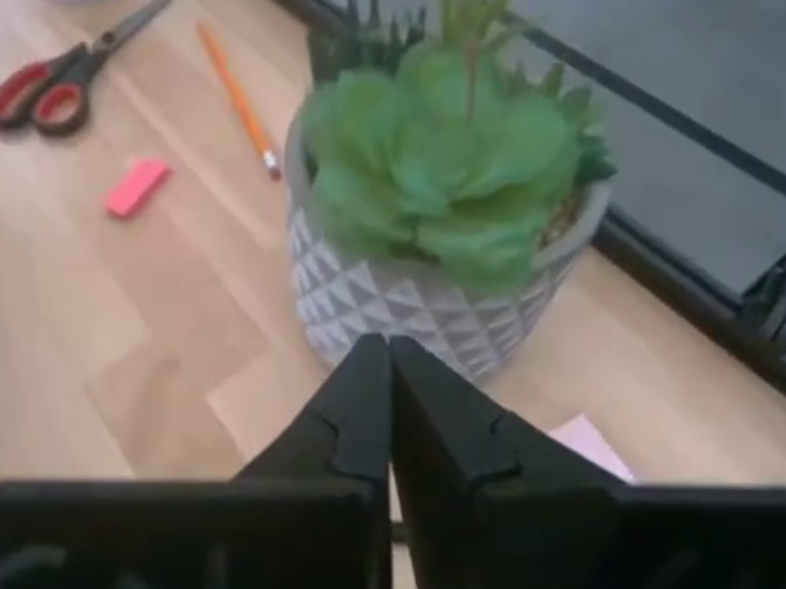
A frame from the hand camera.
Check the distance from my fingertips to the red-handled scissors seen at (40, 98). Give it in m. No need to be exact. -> 0.40 m
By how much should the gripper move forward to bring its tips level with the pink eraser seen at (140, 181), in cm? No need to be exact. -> 28 cm
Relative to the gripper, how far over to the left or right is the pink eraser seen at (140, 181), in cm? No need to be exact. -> left 13 cm
